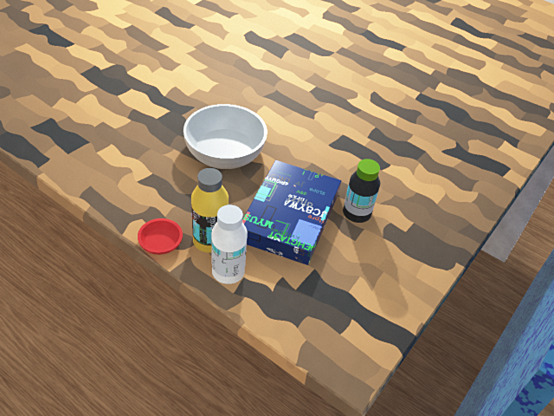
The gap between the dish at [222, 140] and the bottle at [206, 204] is 9.8cm.
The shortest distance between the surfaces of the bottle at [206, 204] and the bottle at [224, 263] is 1.3cm.
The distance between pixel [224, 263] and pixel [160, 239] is 11.7cm.
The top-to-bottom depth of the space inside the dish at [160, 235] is 1.1cm.
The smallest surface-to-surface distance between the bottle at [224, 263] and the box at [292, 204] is 2.8cm.
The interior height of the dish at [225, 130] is 3.6cm.
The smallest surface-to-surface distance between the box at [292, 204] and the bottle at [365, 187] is 1.4cm.
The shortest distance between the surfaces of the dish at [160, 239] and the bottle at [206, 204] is 1.3cm.
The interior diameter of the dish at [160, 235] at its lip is 5.2cm.
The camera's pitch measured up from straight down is 43°.
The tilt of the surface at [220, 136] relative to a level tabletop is 0°.
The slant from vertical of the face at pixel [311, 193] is 90°.
